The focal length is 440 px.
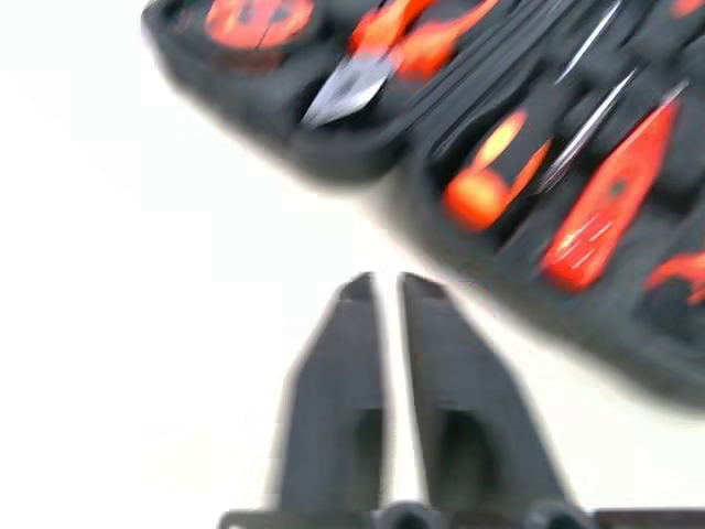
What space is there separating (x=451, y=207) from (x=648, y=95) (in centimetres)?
10.8

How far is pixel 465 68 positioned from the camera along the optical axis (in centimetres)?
17.7

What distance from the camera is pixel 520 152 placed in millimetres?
157

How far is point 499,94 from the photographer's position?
0.173 m

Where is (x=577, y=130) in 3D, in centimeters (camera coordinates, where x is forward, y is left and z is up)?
(17.2, -9.0, 5.4)

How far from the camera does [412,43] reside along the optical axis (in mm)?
186

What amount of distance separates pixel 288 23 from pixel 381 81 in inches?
2.09

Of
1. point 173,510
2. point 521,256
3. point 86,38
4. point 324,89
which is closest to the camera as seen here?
point 173,510

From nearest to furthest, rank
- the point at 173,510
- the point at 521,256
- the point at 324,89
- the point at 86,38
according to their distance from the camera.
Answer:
1. the point at 173,510
2. the point at 521,256
3. the point at 324,89
4. the point at 86,38

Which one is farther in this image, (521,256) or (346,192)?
(346,192)

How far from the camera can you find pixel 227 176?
0.571 ft

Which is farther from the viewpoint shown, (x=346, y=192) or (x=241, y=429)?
(x=346, y=192)

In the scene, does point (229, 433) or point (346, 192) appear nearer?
point (229, 433)

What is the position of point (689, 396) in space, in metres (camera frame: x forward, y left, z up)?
(0.129, -0.101, -0.039)

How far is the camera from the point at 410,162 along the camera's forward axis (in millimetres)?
157

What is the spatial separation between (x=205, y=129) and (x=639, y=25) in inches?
8.34

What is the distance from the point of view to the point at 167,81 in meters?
0.202

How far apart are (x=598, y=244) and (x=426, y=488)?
107 mm

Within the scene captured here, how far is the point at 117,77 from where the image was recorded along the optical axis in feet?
0.662

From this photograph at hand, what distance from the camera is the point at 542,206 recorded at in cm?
15.3

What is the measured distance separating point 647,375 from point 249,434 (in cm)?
12.1

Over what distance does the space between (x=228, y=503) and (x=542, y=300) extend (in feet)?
0.358

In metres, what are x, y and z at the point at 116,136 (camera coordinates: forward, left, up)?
(0.183, 0.101, 0.056)
